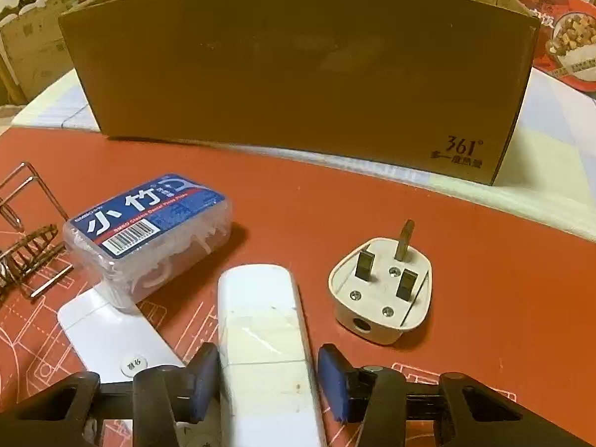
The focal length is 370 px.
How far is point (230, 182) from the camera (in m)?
0.254
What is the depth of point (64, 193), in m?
0.269
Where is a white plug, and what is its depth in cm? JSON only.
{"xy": [380, 288], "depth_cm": 16.7}
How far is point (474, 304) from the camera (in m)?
0.177
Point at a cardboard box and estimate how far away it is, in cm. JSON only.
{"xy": [386, 57], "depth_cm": 18.2}
